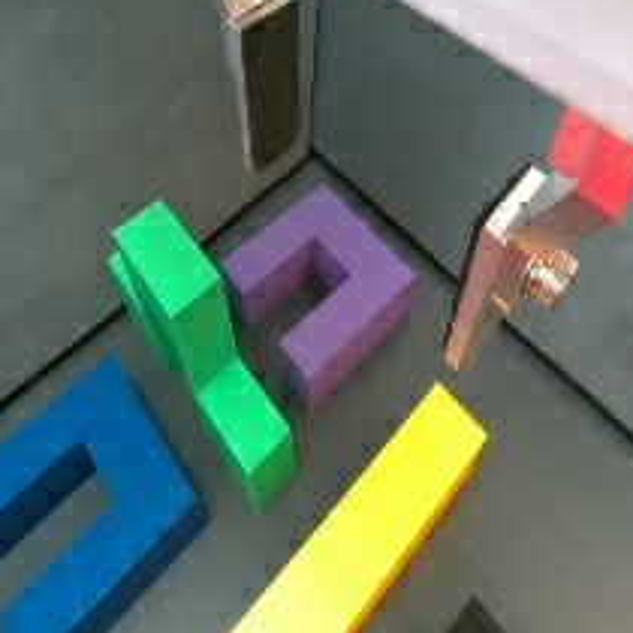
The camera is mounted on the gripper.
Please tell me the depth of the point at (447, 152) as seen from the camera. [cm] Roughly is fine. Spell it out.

thirty-six centimetres

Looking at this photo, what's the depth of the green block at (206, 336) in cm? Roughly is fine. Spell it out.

twenty-six centimetres

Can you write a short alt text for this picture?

Colorful geometric blocks lie in the corner of a dark gray bin beneath a robot gripper.

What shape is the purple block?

It is a squared-off U shape with an opening on one side.

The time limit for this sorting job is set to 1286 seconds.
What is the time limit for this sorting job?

1286 seconds

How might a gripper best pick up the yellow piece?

Close the jaws across its narrow width, gripping the two long sides.

